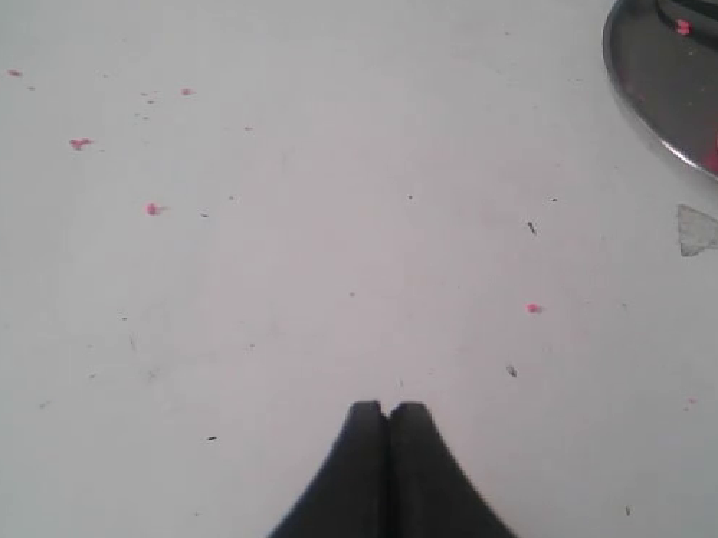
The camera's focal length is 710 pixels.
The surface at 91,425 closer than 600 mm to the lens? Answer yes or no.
yes
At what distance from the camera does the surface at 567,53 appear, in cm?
39.7 cm
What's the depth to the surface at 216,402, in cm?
24.4 cm
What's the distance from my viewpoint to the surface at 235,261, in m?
0.288 m
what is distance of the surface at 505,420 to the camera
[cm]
24.0 cm
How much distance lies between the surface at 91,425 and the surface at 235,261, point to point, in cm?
8.3 cm
